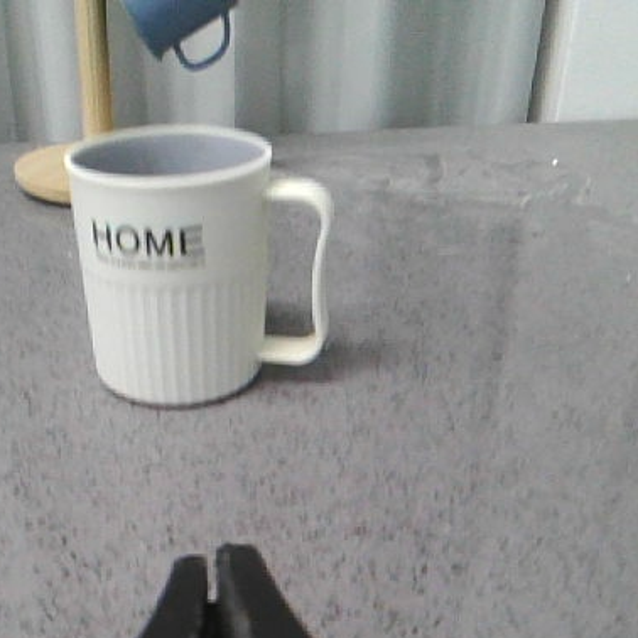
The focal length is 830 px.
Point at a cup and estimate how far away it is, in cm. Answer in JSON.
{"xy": [171, 198], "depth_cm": 30.6}
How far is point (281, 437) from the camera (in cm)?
33.4
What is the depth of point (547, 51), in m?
0.757
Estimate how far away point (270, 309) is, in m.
0.440
